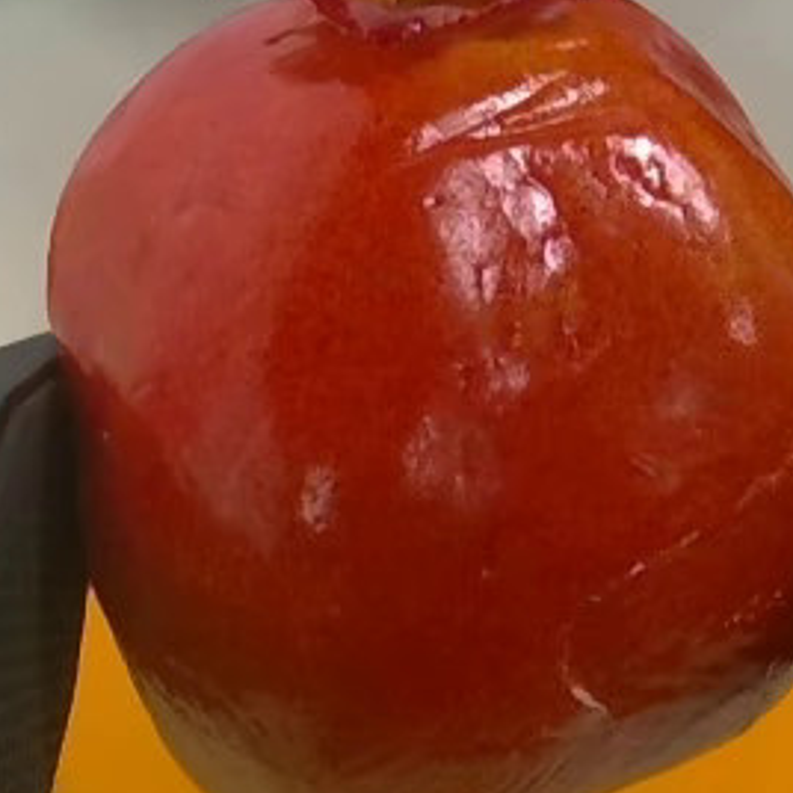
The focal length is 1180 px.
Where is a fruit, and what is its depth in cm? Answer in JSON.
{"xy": [474, 368], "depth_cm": 7.1}
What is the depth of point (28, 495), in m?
0.078
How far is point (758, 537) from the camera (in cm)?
7.5
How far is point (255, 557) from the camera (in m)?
0.073
